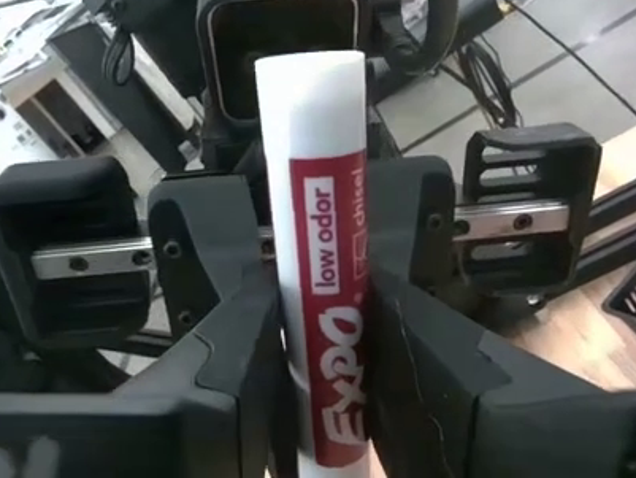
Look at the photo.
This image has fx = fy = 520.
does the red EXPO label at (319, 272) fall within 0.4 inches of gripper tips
No.
